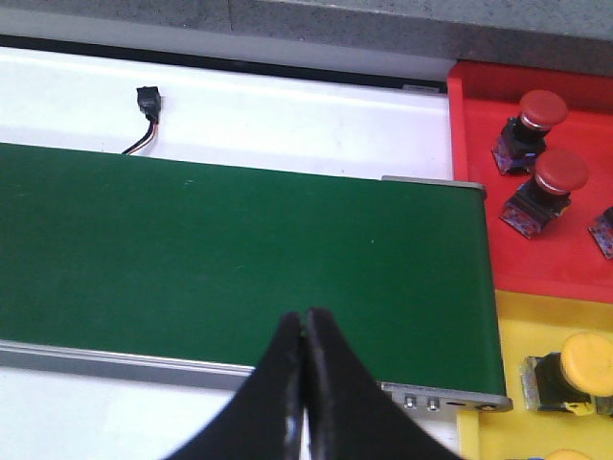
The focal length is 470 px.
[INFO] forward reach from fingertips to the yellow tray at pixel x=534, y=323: 22.1 cm
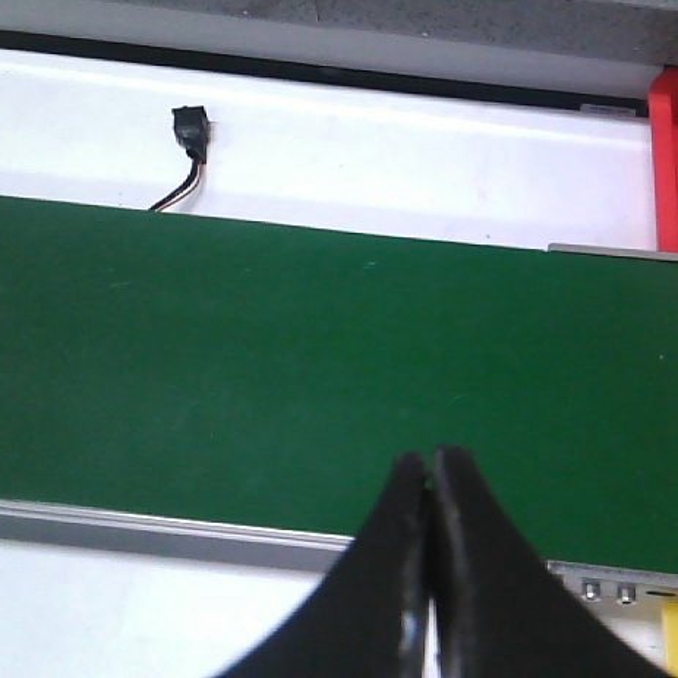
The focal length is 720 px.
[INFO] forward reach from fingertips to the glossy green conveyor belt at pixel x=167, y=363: 19.1 cm
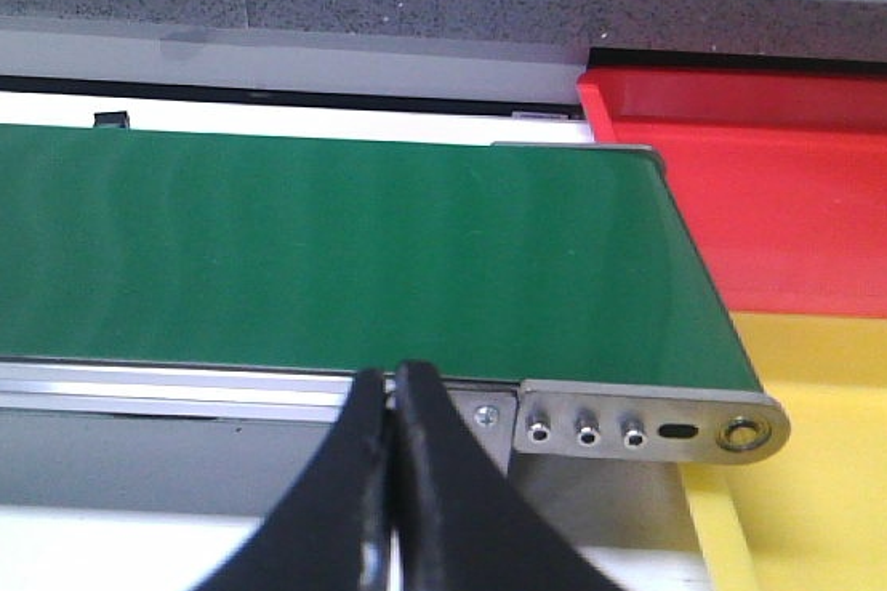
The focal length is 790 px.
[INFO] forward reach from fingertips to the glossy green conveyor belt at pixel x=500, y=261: 16.9 cm
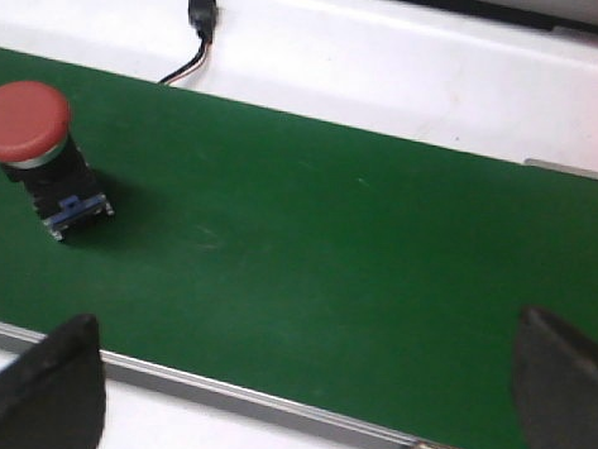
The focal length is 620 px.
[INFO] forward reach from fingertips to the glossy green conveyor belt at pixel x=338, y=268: 16.8 cm
